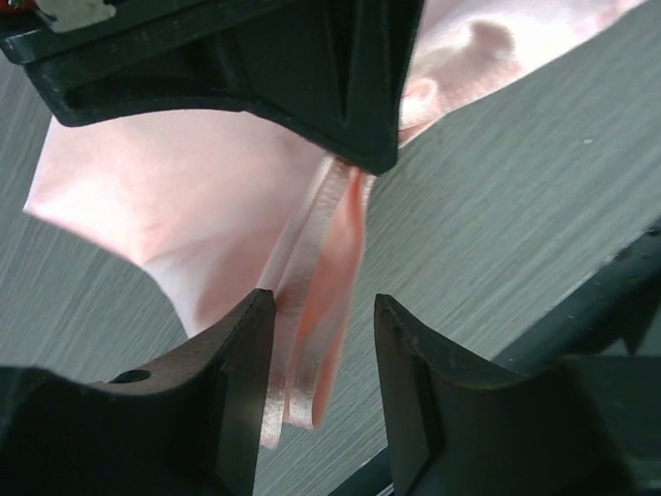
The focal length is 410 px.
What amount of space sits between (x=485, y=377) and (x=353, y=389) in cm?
21.0

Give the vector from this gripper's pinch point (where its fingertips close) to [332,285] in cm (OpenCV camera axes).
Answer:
(0.4, -0.5, 0.3)

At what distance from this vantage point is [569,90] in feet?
0.64

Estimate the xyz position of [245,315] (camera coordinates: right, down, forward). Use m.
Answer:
(-0.025, 0.019, 0.117)

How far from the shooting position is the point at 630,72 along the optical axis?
19.0cm

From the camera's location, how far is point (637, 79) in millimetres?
191

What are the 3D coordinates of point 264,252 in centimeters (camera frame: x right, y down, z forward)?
(-3.9, 0.1, 23.6)

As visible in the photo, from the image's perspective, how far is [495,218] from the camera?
22.0 centimetres

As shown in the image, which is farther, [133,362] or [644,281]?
[133,362]

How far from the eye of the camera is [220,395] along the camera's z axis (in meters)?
0.07

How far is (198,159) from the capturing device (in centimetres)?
22.3

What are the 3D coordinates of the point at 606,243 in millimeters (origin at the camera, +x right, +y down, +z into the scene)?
(149, -4, 218)

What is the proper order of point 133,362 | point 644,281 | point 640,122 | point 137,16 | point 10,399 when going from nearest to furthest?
point 10,399 → point 137,16 → point 640,122 → point 644,281 → point 133,362

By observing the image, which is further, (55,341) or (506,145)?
(55,341)

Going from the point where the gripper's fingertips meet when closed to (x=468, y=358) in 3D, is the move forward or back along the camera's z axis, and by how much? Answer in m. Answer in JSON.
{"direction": "back", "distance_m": 0.064}

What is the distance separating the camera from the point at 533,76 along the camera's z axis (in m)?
0.20

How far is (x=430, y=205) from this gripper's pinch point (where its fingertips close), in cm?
10.2

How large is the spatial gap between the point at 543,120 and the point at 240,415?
196mm

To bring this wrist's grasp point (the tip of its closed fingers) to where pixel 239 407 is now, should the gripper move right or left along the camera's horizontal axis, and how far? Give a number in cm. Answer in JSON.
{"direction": "left", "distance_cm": 1.7}

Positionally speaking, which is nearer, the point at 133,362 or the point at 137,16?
the point at 137,16

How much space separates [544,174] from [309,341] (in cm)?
15.3

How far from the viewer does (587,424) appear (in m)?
0.03

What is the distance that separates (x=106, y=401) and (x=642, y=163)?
0.25m

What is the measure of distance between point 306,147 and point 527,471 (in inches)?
7.55

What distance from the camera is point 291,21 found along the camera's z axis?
0.334ft

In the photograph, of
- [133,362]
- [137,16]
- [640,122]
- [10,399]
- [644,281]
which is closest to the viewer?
[10,399]
